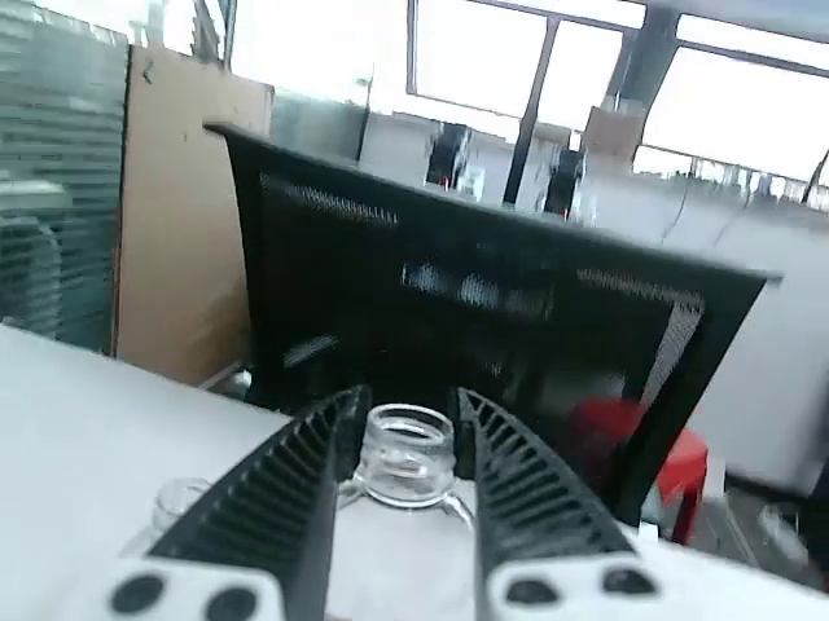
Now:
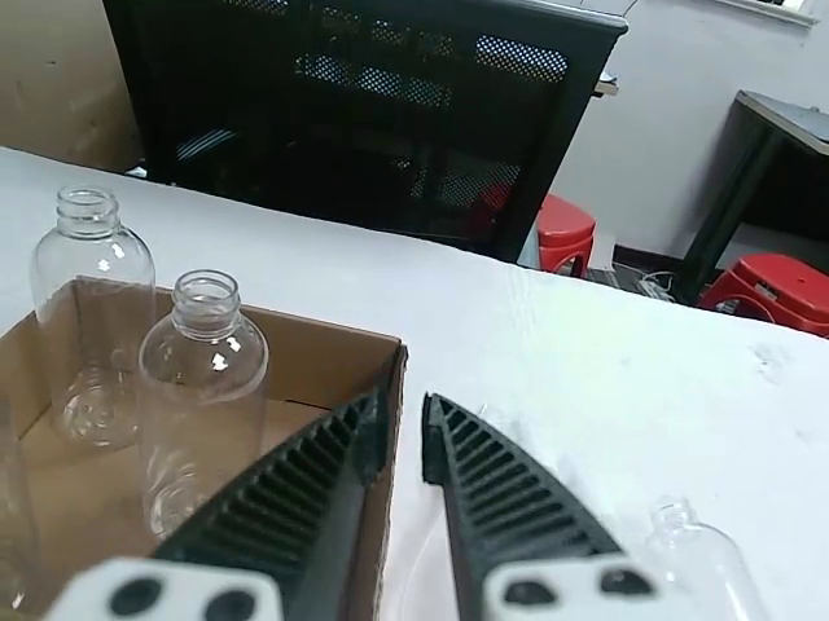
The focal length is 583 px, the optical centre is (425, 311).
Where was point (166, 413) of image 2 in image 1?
out of view
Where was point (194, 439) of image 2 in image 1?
out of view
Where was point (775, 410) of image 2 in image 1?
out of view
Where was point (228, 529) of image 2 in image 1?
on the gripper
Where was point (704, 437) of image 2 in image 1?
out of view
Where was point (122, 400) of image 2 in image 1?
out of view
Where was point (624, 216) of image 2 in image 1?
[735, 436]
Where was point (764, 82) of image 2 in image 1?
out of view
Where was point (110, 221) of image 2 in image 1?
hidden
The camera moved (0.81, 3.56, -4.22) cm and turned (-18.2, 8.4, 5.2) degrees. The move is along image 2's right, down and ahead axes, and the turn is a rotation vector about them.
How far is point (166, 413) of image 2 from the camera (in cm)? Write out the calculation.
Match in image 1: out of view, so can't triangulate
Estimated depth: about 22.2 cm
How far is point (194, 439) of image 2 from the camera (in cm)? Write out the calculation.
Match in image 1: out of view, so can't triangulate
Estimated depth: about 23.1 cm
